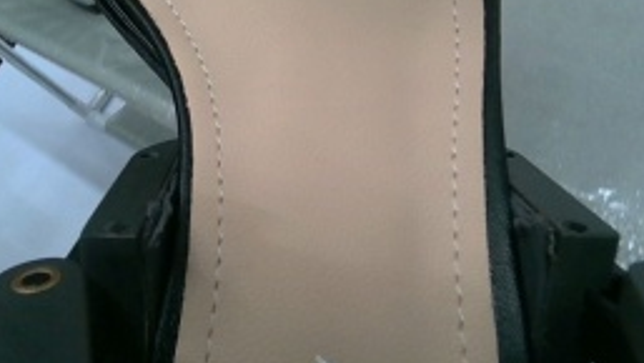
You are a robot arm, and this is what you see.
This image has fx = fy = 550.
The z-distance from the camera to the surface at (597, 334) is 7.2 cm.
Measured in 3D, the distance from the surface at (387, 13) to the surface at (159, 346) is 5.2 cm.
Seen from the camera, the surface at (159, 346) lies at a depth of 6.5 cm.
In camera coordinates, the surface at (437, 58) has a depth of 7.4 cm.
